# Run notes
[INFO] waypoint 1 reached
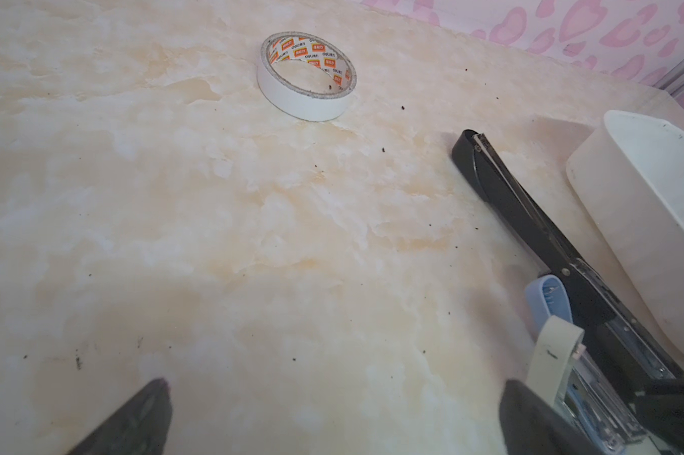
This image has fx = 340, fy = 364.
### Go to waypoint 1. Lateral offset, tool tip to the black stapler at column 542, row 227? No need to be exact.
180mm right, more or less.

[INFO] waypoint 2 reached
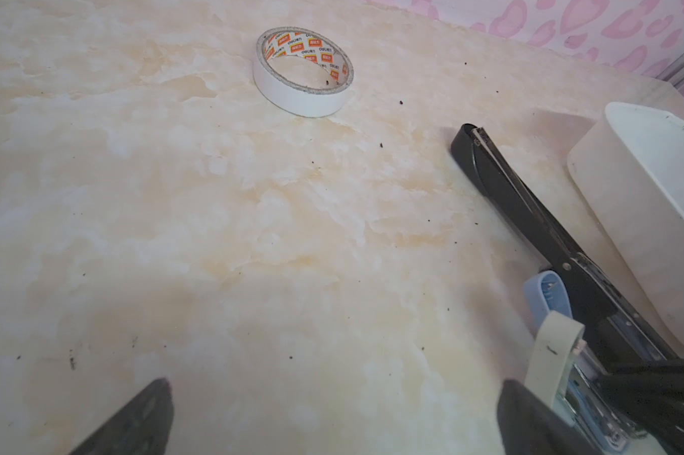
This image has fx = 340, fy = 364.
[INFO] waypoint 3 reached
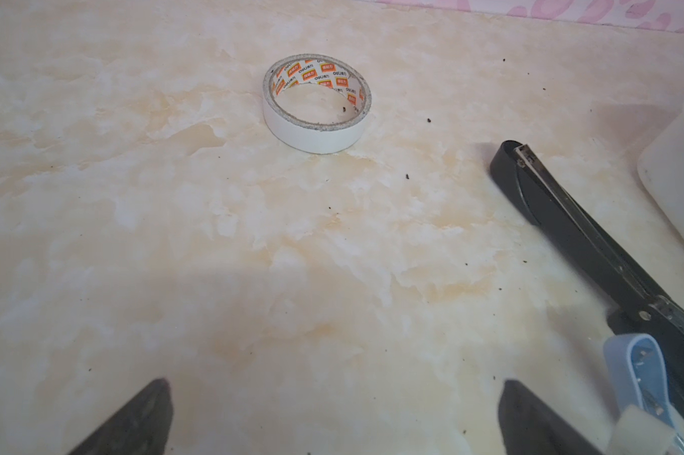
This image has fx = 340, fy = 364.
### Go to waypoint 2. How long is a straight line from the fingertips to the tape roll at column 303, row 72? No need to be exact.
About 301mm from the tape roll at column 303, row 72.

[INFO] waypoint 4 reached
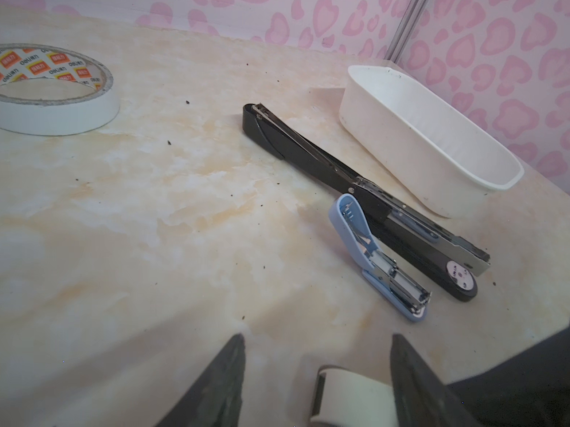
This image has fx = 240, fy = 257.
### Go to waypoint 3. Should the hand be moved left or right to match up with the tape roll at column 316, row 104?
Left, I think.

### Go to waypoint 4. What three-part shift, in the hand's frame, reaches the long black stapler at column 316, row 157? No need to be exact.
The move is 3mm right, 20mm up and 181mm forward.

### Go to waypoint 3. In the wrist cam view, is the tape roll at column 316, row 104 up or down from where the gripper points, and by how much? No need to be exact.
27mm up in the wrist view.

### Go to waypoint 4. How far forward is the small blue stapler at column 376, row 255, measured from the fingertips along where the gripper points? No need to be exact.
Looks like 106mm.

